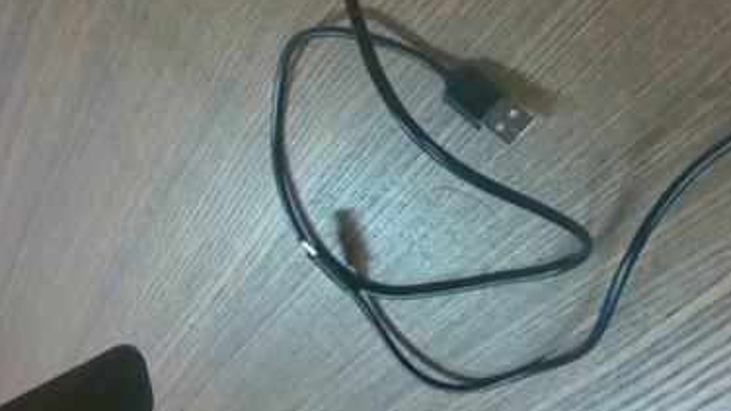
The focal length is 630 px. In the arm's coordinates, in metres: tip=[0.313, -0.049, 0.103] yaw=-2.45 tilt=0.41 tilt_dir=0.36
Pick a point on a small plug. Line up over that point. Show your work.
Small plug: at (474, 96)
Where the gripper would land: (602, 162)
Offset right in the image ≈ -0.039 m
Offset up in the image ≈ 0.019 m
Image right, in the arm's axes = (cos(yaw), sin(yaw)) = (cos(-2.45), sin(-2.45)) = (-0.770, -0.638)
Image up, in the arm's axes = (-sin(yaw), cos(yaw)) = (0.638, -0.770)
Move = offset right × image right + offset up × image up = -0.039 × (-0.770, -0.638) + 0.019 × (0.638, -0.770) = (0.042, 0.010) m
Goal = tip + move = (0.313, -0.049) + (0.042, 0.010) = (0.355, -0.039) m
Distance to move = √(0.042² + 0.010²) = 0.043 m
Already lined up (within 0.02 m)? 0.043 ≥ 0.02, so no
